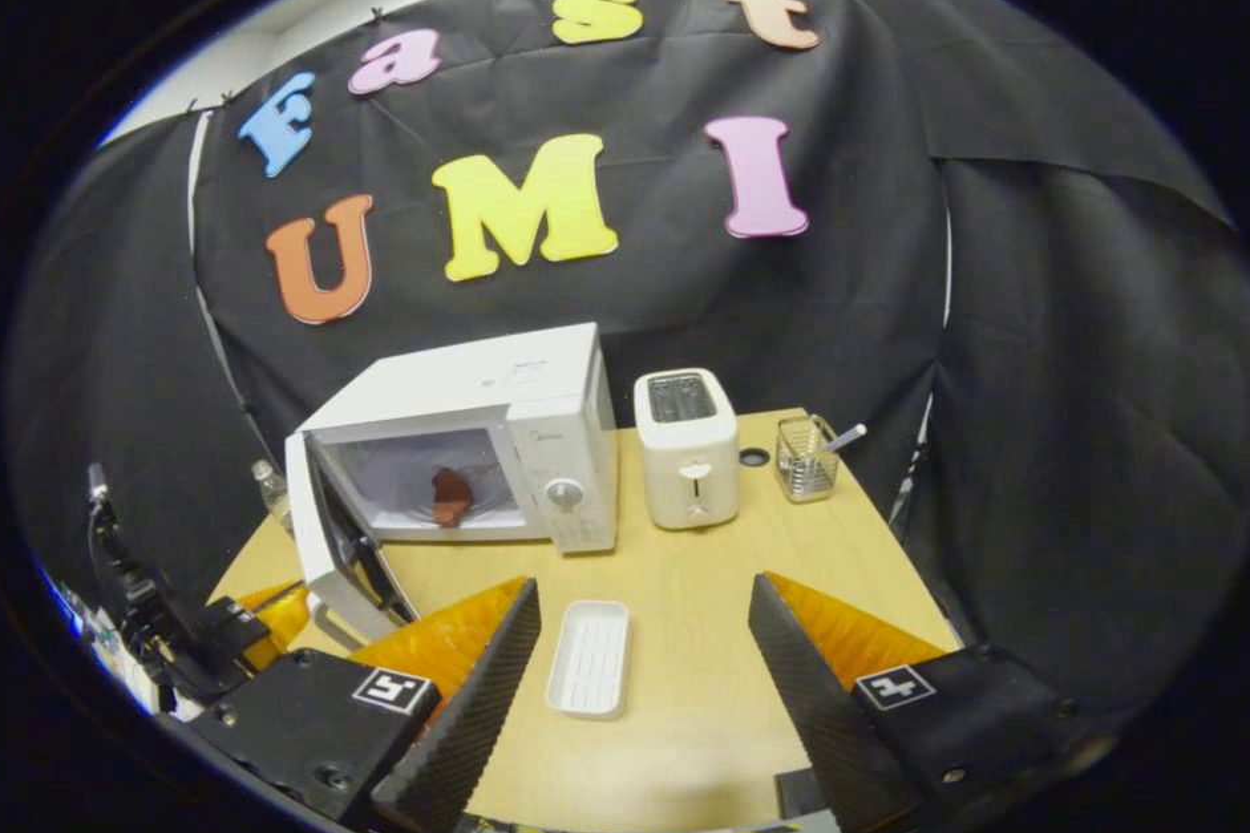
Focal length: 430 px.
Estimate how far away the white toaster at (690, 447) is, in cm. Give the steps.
Actual size ≈ 12.2 cm
Endpoints: (643, 454), (737, 441)
Size in the image = √((737 - 643)² + (454 - 441)²) = 95 px
Distance = focal length × actual size / size in the image = 430 × 12.2 / 95 = 55.2 cm
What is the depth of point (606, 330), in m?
0.886
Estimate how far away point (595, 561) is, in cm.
54.9
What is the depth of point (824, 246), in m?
0.779
